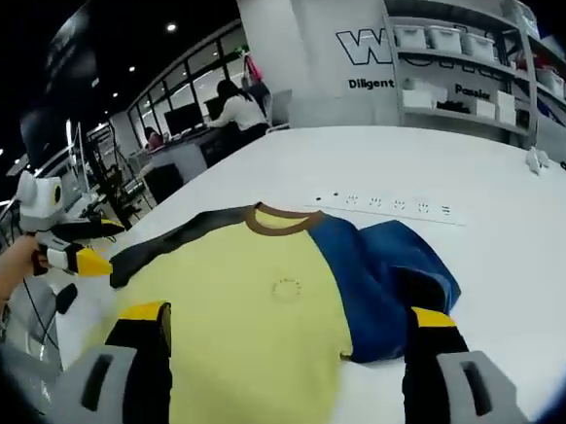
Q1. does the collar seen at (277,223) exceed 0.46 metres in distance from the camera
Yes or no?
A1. no

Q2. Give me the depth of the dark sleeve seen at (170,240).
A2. around 0.347 metres

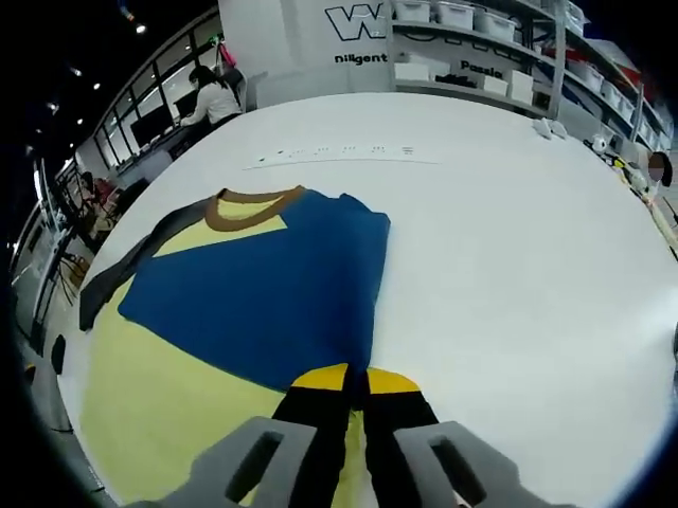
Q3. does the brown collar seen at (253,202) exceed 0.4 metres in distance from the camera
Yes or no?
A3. no

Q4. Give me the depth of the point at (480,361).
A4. around 0.115 metres

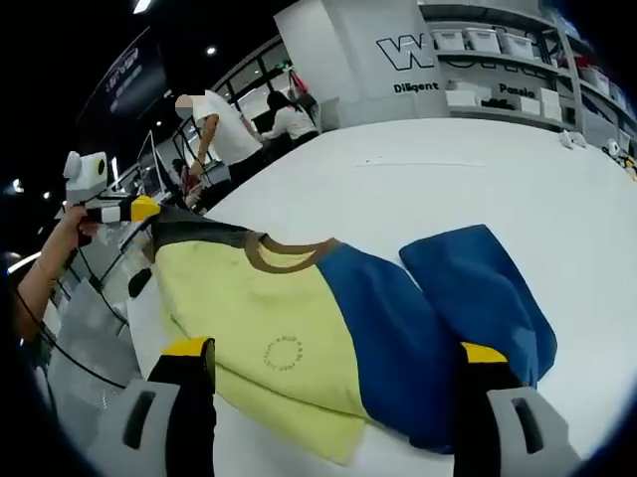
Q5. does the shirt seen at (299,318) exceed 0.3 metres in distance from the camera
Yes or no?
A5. no

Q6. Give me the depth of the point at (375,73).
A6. around 1.790 metres

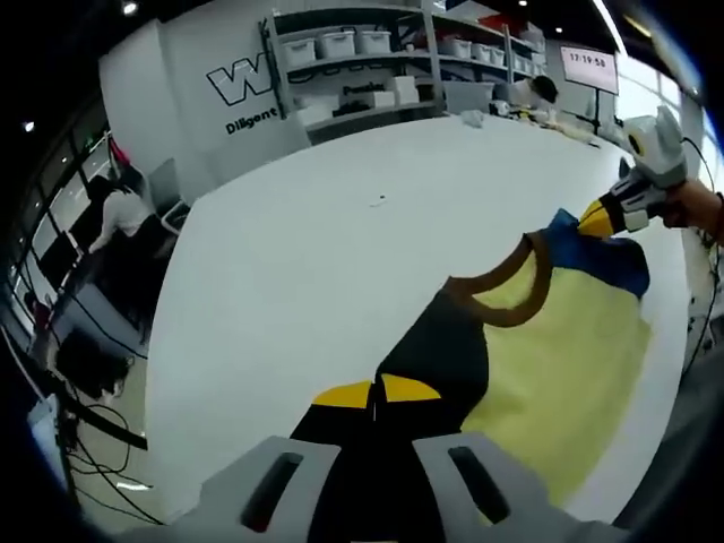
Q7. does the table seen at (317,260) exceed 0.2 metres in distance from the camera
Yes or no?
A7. yes

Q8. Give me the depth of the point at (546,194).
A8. around 0.369 metres

